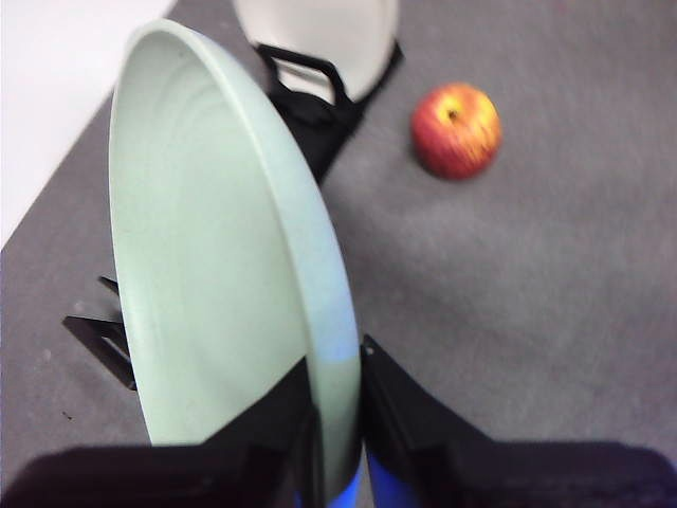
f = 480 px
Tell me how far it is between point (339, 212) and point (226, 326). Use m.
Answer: ~0.296 metres
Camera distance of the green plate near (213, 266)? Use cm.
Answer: Roughly 19.6 centimetres from the viewpoint.
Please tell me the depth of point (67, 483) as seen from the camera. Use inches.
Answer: I'd say 2.1 inches.
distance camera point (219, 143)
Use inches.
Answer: Estimated at 6.7 inches.
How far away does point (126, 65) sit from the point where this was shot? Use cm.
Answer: 17.9 centimetres or so.
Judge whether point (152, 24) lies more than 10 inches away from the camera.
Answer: no
